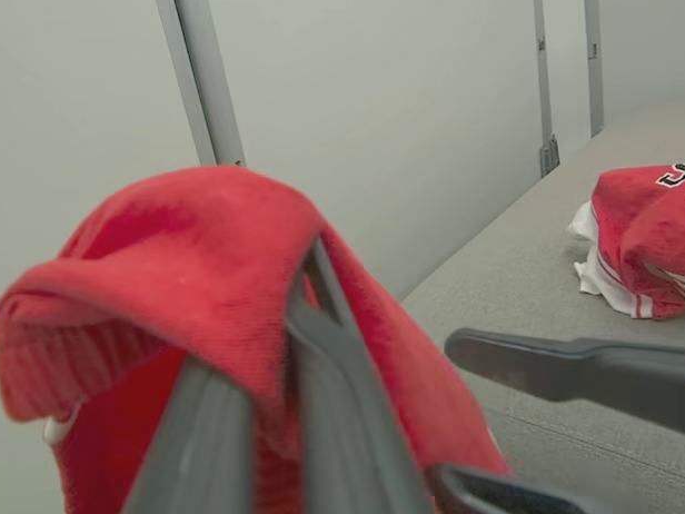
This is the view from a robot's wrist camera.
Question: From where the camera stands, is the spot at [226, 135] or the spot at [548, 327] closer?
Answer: Between the spot at [226, 135] and the spot at [548, 327], the one more in the foreground is the spot at [548, 327].

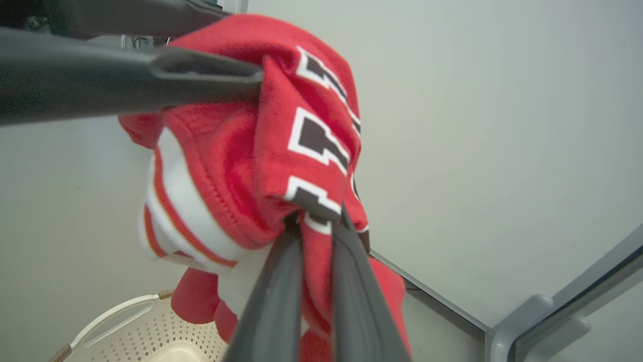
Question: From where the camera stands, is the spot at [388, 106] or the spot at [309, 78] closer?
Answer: Between the spot at [388, 106] and the spot at [309, 78], the one more in the foreground is the spot at [309, 78].

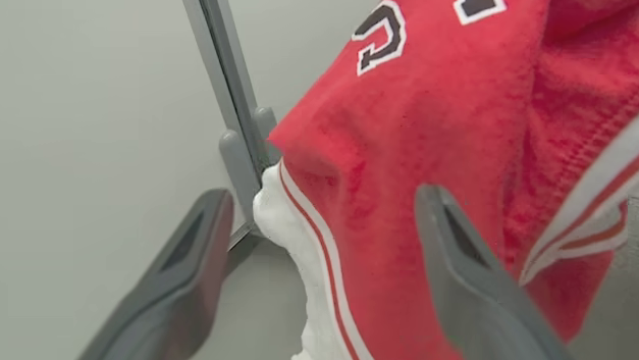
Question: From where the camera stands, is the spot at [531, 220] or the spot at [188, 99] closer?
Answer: Between the spot at [531, 220] and the spot at [188, 99], the one more in the foreground is the spot at [531, 220].

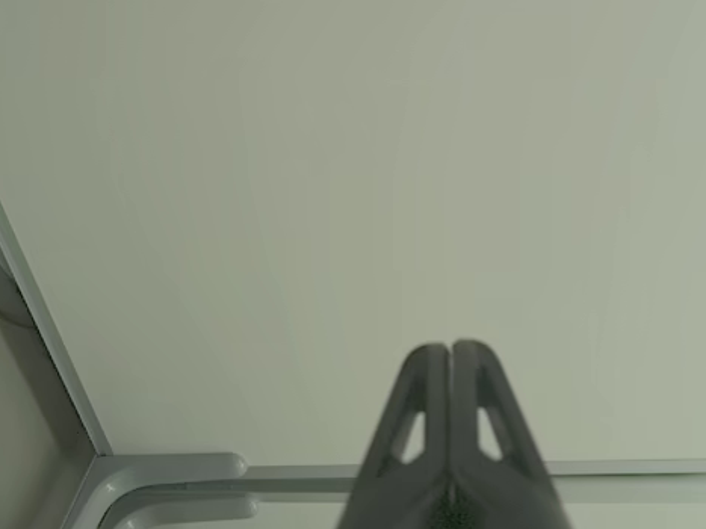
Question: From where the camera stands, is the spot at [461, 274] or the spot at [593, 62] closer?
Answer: Between the spot at [461, 274] and the spot at [593, 62], the one more in the foreground is the spot at [593, 62].

